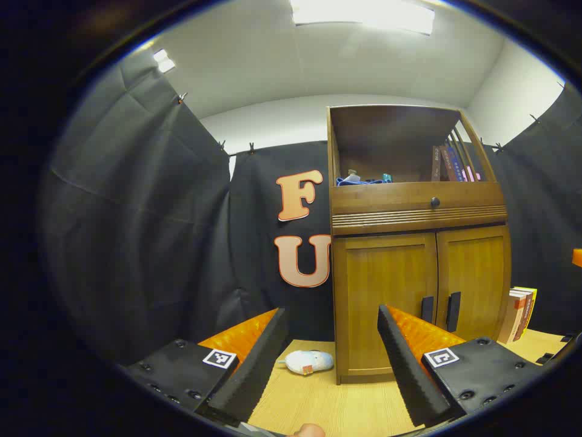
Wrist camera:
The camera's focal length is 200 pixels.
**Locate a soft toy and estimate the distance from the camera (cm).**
(307, 362), 51.2 centimeters

